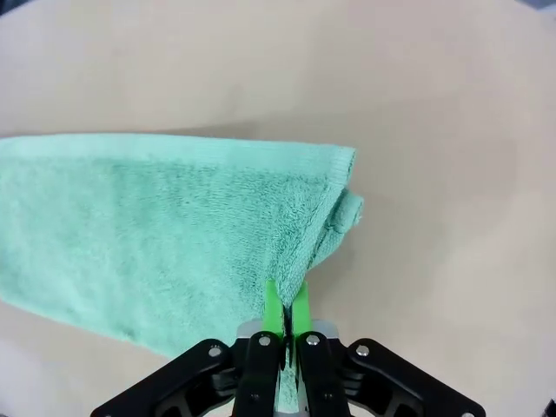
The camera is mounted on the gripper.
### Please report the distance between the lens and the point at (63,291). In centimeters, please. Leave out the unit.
22.0

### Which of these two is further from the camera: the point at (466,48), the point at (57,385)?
point at (57,385)

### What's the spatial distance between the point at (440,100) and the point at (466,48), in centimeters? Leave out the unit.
5.3

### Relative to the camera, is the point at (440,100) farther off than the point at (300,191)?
yes

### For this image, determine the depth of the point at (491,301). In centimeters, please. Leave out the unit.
24.3

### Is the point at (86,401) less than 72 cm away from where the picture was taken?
yes

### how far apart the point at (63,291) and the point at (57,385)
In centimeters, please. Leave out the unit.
19.2

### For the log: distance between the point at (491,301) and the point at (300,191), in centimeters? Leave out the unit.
22.3

